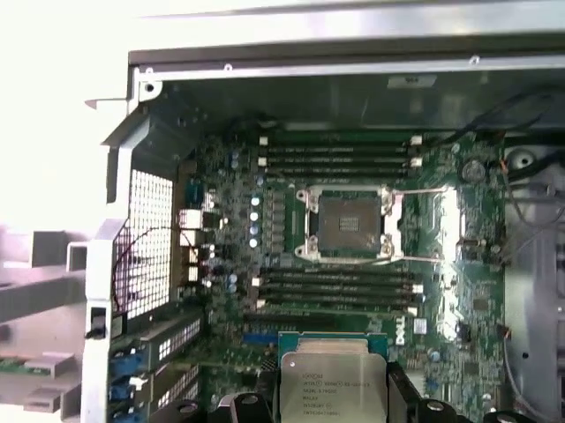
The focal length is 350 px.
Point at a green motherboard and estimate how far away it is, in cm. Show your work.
Pixel: (342, 231)
Edge pixels: (186, 269), (503, 276)
Span in pixels = √((503 - 186)² + (276 - 269)²) = 317 px
True span ≈ 29.7 cm
Distance from the camera = focal length · true span / span in pixels = 350 · 29.7 / 317 = 32.8 cm
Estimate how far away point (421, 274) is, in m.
0.326
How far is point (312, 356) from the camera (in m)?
0.132
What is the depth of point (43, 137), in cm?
40.8
